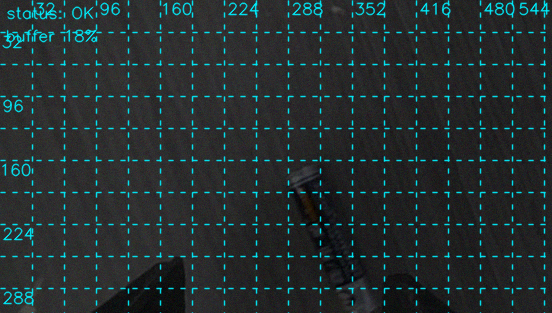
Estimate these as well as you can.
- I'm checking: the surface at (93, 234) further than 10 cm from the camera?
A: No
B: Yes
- B
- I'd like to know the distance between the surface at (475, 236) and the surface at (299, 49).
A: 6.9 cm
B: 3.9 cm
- A
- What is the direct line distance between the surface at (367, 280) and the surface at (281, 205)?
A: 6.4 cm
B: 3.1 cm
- B
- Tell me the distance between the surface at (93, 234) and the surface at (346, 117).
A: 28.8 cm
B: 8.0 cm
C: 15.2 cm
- B
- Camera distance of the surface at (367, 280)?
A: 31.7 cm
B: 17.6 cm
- B
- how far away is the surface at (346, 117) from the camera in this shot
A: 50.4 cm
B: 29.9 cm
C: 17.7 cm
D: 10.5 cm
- C
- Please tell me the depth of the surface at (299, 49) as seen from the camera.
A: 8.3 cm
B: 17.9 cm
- B
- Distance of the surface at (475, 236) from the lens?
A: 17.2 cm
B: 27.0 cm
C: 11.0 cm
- A
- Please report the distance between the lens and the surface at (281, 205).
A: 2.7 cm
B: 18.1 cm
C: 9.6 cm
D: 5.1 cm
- B
